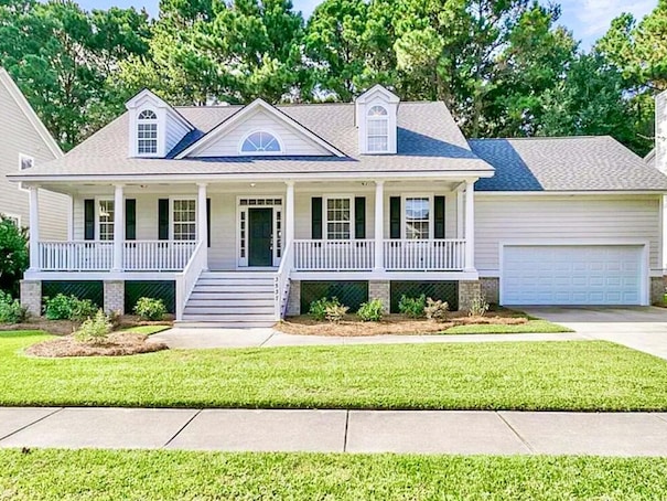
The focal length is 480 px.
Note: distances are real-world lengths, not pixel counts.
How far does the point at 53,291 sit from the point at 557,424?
1310 cm

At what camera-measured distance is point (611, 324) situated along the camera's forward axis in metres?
10.9

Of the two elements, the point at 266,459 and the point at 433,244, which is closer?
the point at 266,459

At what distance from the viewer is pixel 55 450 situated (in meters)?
3.94

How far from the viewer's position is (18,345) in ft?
27.9

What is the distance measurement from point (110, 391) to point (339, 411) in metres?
2.69

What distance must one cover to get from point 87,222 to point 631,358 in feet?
49.6

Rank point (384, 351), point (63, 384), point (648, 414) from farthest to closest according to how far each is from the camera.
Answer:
point (384, 351)
point (63, 384)
point (648, 414)

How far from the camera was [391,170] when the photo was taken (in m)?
12.6

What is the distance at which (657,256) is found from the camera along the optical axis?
1489cm

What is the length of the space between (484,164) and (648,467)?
9.76 meters

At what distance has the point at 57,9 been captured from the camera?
29513 mm

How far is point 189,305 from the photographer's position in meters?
11.8

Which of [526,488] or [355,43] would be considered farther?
[355,43]

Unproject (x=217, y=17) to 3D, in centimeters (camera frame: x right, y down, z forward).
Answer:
(-663, -1335, 2734)

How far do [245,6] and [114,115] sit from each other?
987 centimetres

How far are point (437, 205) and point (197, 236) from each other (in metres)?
7.27

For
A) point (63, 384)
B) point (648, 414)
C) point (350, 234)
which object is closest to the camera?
point (648, 414)

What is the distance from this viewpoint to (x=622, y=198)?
14860 millimetres

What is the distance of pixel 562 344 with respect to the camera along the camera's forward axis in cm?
831

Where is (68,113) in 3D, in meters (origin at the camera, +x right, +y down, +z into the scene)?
(-15.74, -8.17, 28.45)

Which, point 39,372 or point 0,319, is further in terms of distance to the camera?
point 0,319

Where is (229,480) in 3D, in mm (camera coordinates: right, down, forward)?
(-743, 1649, 3424)
